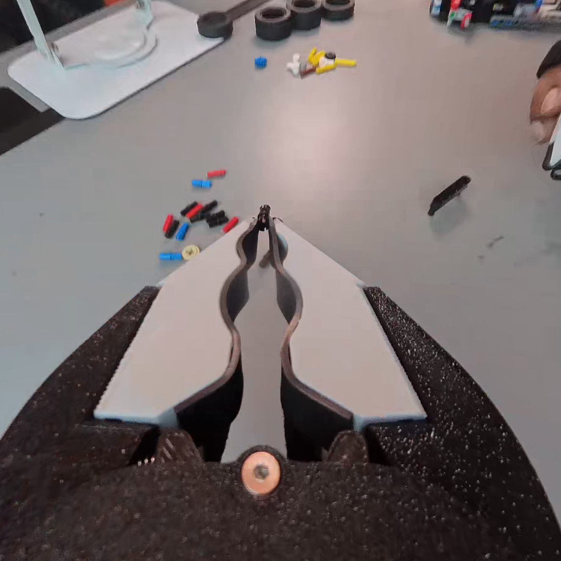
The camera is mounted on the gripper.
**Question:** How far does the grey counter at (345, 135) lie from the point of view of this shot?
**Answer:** 304 mm

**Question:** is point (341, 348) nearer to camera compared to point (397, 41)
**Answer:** yes

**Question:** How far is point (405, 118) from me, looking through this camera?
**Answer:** 313 mm

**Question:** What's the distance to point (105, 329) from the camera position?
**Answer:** 82 mm

